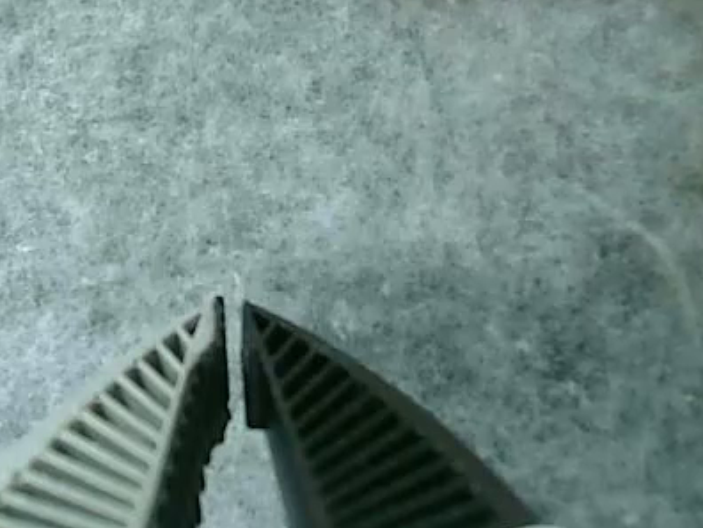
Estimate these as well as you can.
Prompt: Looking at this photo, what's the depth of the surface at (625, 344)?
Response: about 3.6 inches

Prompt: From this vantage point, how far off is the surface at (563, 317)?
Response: about 3.6 inches

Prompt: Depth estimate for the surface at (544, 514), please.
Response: about 3.5 inches

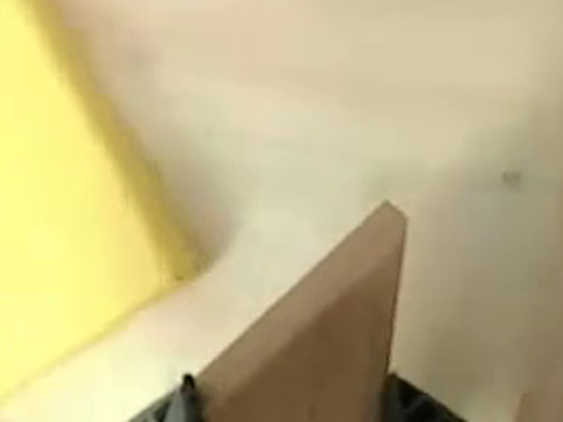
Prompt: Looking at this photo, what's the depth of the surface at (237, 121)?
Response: about 5.2 inches

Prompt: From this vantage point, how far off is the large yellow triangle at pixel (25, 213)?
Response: about 5.7 inches

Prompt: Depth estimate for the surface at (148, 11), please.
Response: about 5.3 inches

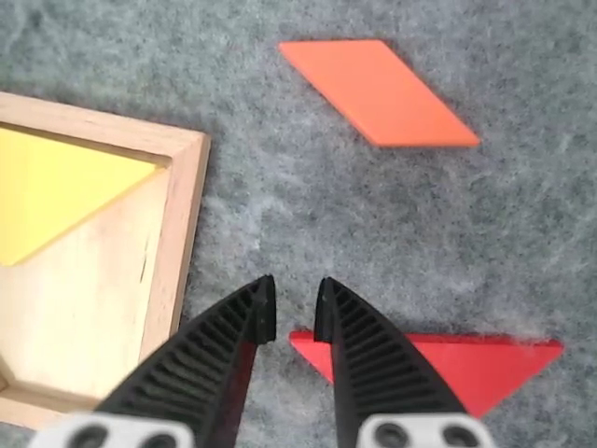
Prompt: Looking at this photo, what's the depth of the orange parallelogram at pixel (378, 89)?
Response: about 5.6 inches

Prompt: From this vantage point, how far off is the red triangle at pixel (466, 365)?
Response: about 5.9 inches

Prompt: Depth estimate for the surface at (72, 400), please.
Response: about 6.5 inches

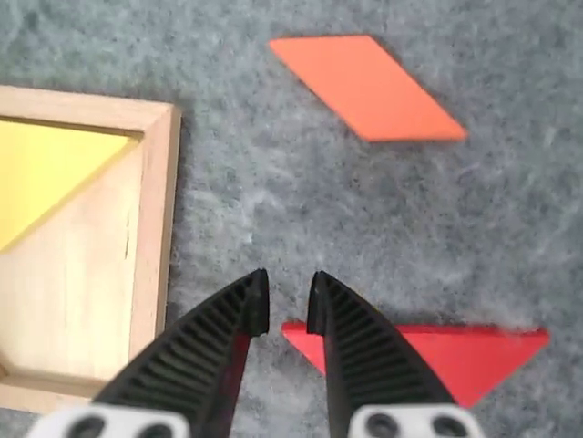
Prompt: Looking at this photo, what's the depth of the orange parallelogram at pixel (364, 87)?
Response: about 5.6 inches

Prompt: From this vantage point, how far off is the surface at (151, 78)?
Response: about 6.1 inches

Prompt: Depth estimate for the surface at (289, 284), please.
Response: about 6.2 inches

